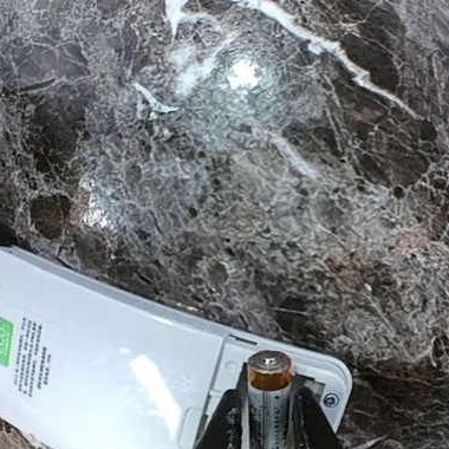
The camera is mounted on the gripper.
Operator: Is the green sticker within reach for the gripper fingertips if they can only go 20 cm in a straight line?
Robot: Yes
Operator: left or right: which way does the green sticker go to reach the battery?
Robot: Right
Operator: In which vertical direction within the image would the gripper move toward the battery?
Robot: Up
